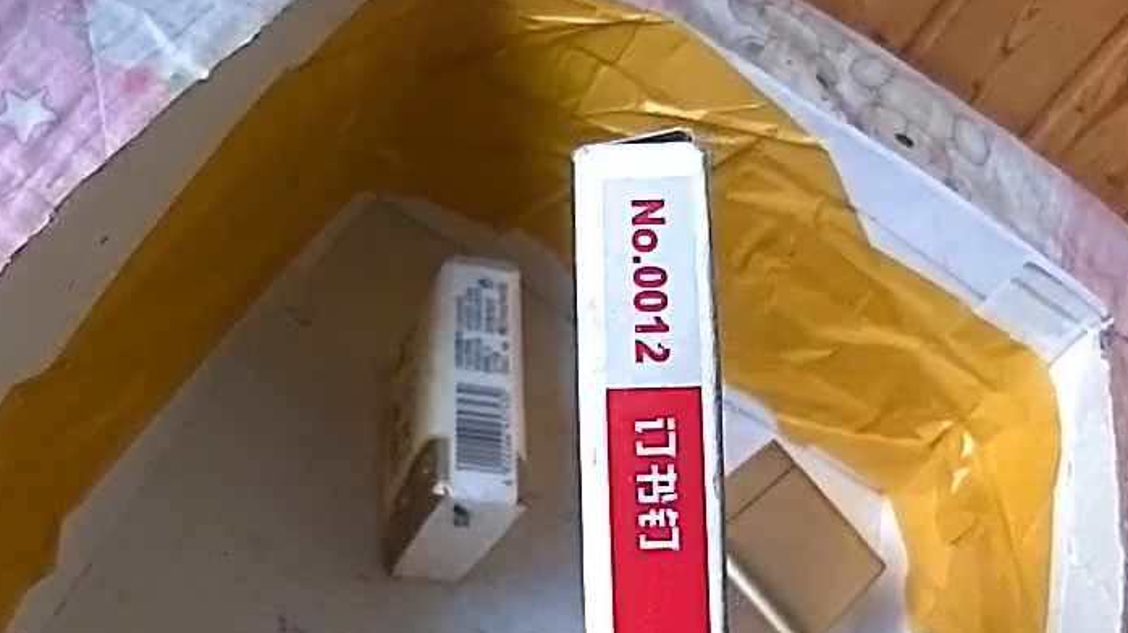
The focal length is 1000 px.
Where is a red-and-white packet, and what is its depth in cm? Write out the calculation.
Location: (639, 197)
Opposite edges: (580, 463), (719, 459)
Size in pixels = √((719 − 580)² + (463 − 459)²) = 139 px
Actual size ≈ 1.4 cm
Depth = focal length × actual size / size in pixels = 1000 × 1.4 / 139 = 10.1 cm
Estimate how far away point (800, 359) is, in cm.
32.4
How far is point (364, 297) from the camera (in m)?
0.310
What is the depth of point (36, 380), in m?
0.168
